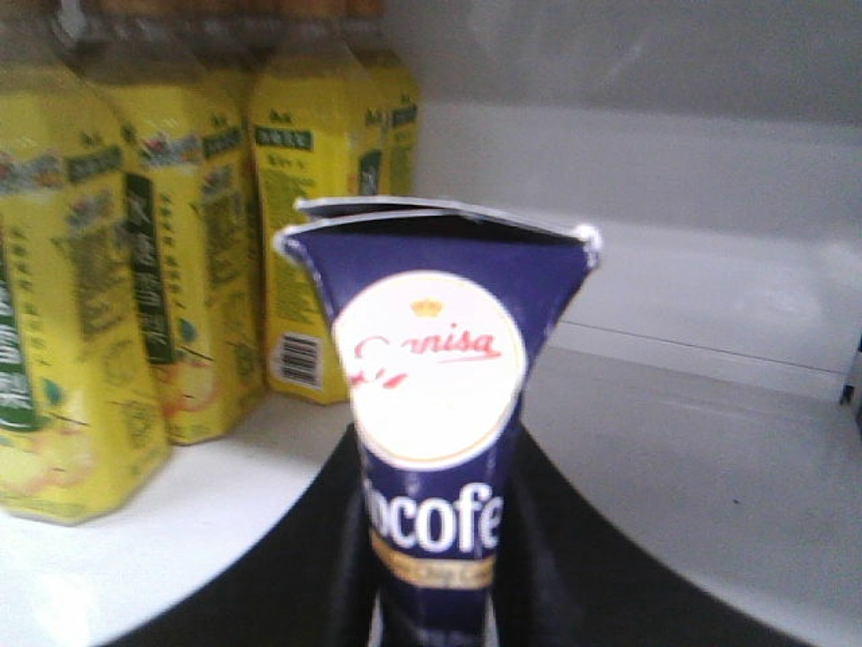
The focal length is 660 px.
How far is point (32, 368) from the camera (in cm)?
25.1
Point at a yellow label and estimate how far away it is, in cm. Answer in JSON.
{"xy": [82, 425], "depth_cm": 26.4}
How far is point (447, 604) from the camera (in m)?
0.074
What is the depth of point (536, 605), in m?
0.065
